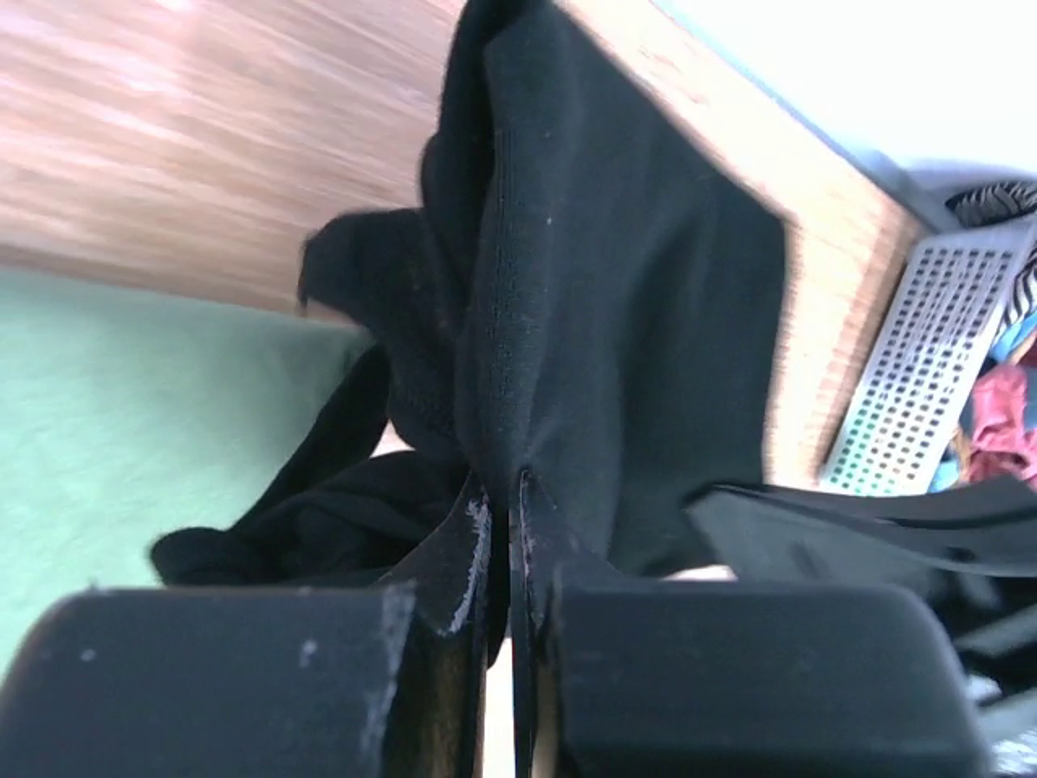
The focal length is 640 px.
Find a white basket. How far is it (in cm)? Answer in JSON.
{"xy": [942, 323], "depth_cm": 57.2}
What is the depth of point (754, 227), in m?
0.223
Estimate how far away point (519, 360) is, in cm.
13.2
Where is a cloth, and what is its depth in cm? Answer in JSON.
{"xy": [1002, 444], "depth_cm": 58.6}
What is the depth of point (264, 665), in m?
0.031
